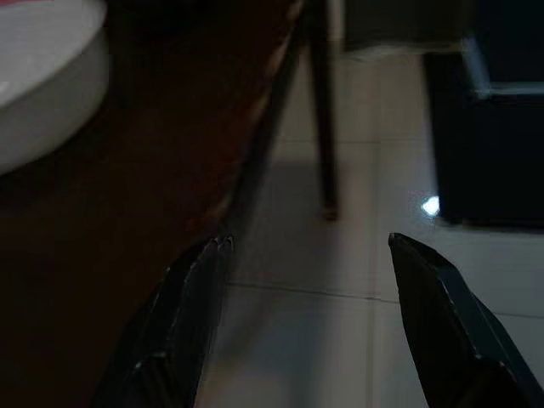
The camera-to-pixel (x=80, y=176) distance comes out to 21 cm.
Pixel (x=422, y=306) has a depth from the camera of 8 cm.
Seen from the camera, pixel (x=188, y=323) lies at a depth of 8 cm.
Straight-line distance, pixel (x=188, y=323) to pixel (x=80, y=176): 17 cm.
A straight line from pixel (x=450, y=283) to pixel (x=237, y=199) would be 13 cm long.
